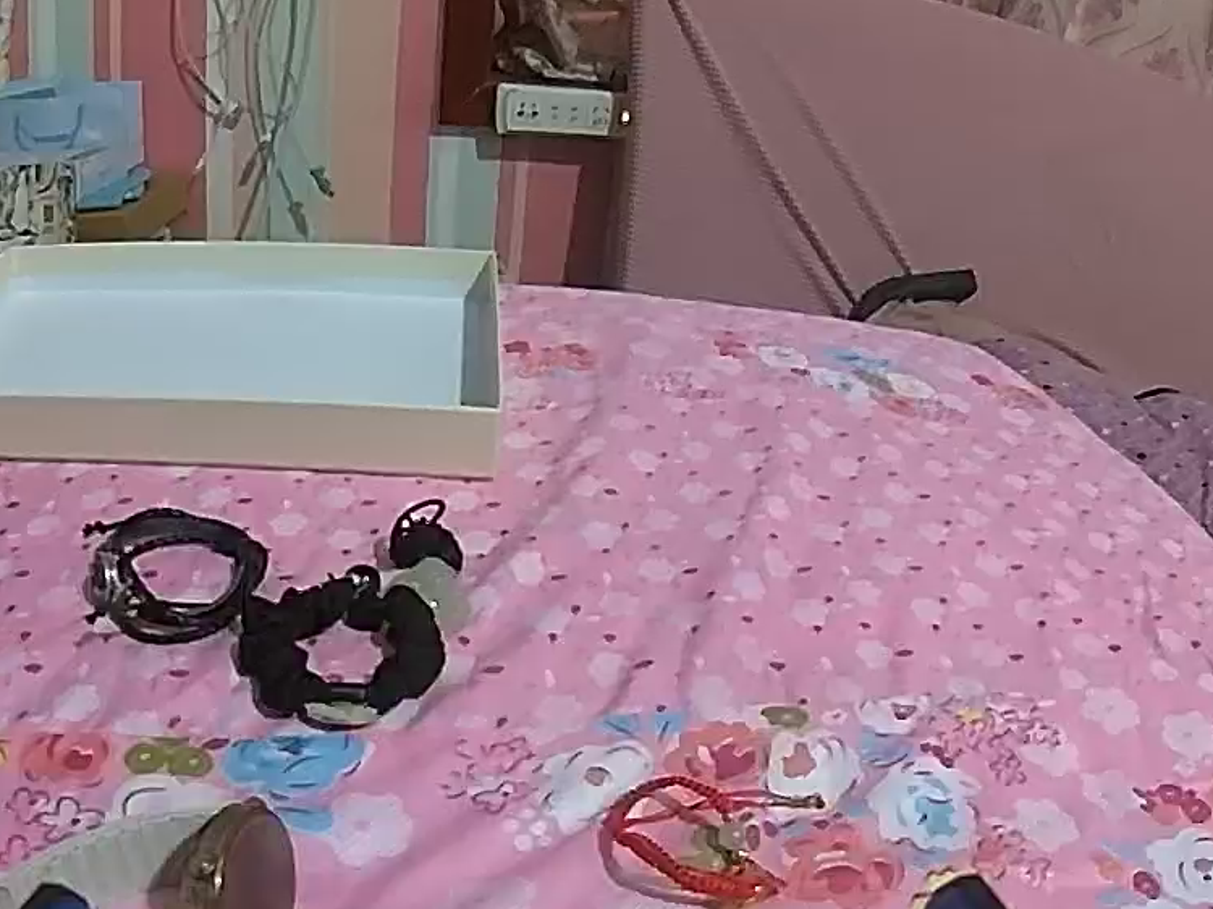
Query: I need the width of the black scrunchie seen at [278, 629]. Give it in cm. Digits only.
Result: 6.4
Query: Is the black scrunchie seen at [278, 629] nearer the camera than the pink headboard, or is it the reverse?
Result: black scrunchie
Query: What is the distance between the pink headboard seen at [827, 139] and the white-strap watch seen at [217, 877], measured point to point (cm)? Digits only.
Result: 117.7
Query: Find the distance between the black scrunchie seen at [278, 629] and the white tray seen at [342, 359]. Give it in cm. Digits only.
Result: 25.4
